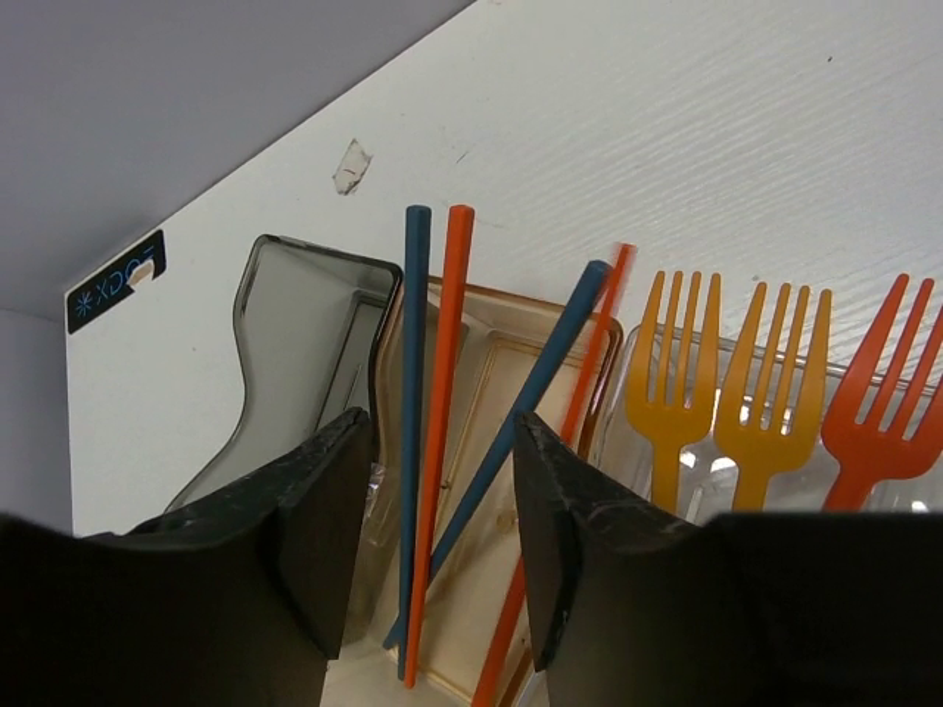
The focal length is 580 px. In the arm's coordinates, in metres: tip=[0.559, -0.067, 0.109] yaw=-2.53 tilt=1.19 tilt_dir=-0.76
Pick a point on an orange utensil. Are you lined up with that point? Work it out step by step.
Orange utensil: pixel (873, 455)
Spot straight below the gripper: (554, 456)
Gap right in the image ~ 0.098 m
Gap up in the image ~ -0.009 m
Image right, in the arm's axes = (cos(yaw), sin(yaw)) = (cos(-2.53), sin(-2.53)) = (-0.819, -0.574)
Image up, in the arm's axes = (-sin(yaw), cos(yaw)) = (0.574, -0.819)
Move = gap right * image right + gap up * image up = 0.098 * (-0.819, -0.574) + (-0.009) * (0.574, -0.819) = (-0.085, -0.049) m
Goal = tip + move = (0.559, -0.067) + (-0.085, -0.049) = (0.474, -0.116) m
Length of the move = sqrt((-0.085)**2 + (-0.049)**2) = 0.098 m
Lined up (within 0.02 m)? 0.098 >= 0.02, so no
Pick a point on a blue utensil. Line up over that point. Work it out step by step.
Blue utensil: pixel (587, 290)
Spot straight below the gripper: (554, 456)
Gap right in the image ~ 0.036 m
Gap up in the image ~ 0.037 m
Image right, in the arm's axes = (cos(yaw), sin(yaw)) = (cos(-2.53), sin(-2.53)) = (-0.819, -0.574)
Image up, in the arm's axes = (-sin(yaw), cos(yaw)) = (0.574, -0.819)
Move = gap right * image right + gap up * image up = 0.036 * (-0.819, -0.574) + 0.037 * (0.574, -0.819) = (-0.008, -0.051) m
Goal = tip + move = (0.559, -0.067) + (-0.008, -0.051) = (0.551, -0.118) m
Length of the move = sqrt((-0.008)**2 + (-0.051)**2) = 0.052 m
Lined up already (within 0.02 m)? 0.052 >= 0.02, so no
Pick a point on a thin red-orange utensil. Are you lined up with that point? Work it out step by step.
Thin red-orange utensil: pixel (486, 681)
Spot straight below the gripper: (554, 456)
Gap right in the image ~ -0.027 m
Gap up in the image ~ -0.084 m
Image right, in the arm's axes = (cos(yaw), sin(yaw)) = (cos(-2.53), sin(-2.53)) = (-0.819, -0.574)
Image up, in the arm's axes = (-sin(yaw), cos(yaw)) = (0.574, -0.819)
Move = gap right * image right + gap up * image up = -0.027 * (-0.819, -0.574) + (-0.084) * (0.574, -0.819) = (-0.026, 0.084) m
Goal = tip + move = (0.559, -0.067) + (-0.026, 0.084) = (0.533, 0.017) m
Length of the move = sqrt((-0.026)**2 + 0.084**2) = 0.088 m
Lined up (within 0.02 m)? 0.088 >= 0.02, so no
